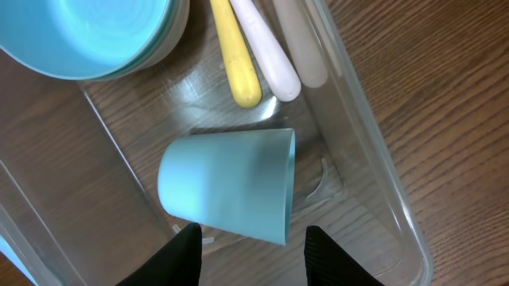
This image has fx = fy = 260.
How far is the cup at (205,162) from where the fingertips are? 6.8cm
